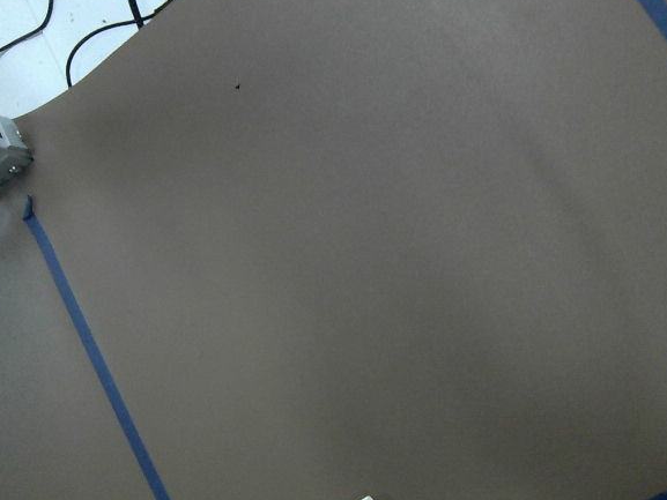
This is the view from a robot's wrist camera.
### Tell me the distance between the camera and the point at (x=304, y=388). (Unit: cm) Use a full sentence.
The point at (x=304, y=388) lies at roughly 33.0 centimetres from the camera.

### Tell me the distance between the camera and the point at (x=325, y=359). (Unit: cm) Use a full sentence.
The point at (x=325, y=359) lies at roughly 32.6 centimetres from the camera.

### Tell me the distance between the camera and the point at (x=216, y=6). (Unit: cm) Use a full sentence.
The point at (x=216, y=6) lies at roughly 35.2 centimetres from the camera.

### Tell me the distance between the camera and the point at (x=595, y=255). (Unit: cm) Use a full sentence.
The point at (x=595, y=255) lies at roughly 28.0 centimetres from the camera.

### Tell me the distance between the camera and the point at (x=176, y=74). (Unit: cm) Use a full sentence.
The point at (x=176, y=74) lies at roughly 36.2 centimetres from the camera.

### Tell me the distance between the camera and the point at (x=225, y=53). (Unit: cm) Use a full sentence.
The point at (x=225, y=53) lies at roughly 35.0 centimetres from the camera.

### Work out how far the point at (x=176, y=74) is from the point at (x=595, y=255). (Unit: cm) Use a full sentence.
The 3D distance between the point at (x=176, y=74) and the point at (x=595, y=255) comes to 28.5 centimetres.

